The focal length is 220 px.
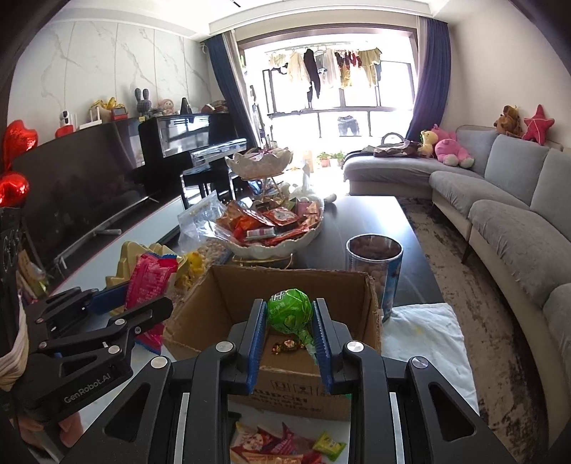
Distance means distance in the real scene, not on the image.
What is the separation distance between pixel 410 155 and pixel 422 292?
6.122 ft

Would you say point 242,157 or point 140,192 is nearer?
point 242,157

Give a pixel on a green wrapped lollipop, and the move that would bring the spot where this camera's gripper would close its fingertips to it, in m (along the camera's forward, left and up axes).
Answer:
(289,312), offset (-0.023, 0.000, 0.003)

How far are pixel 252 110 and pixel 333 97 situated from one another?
1.726 m

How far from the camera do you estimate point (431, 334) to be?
302 millimetres

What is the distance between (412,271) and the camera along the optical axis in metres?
0.470

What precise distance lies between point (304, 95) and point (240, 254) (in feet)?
12.604

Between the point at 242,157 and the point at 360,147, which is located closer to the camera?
the point at 242,157

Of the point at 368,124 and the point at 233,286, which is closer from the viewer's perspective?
the point at 233,286

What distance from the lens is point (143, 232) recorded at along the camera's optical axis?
1244 millimetres

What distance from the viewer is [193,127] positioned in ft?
5.978

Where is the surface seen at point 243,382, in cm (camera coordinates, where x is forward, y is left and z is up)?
(6.2, 1.5, -4.6)

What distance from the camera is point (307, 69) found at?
7.641ft

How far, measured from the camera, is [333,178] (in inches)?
118.79

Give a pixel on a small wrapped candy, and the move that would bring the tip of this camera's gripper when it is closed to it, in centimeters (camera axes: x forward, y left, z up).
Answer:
(286, 346), offset (19.3, 0.5, -12.3)

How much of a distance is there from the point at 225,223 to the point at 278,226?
6.01 inches

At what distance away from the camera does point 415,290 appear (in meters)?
0.415

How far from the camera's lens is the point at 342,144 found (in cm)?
361.3

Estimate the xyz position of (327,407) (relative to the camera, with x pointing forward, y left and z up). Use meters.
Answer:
(0.186, -0.042, -0.172)
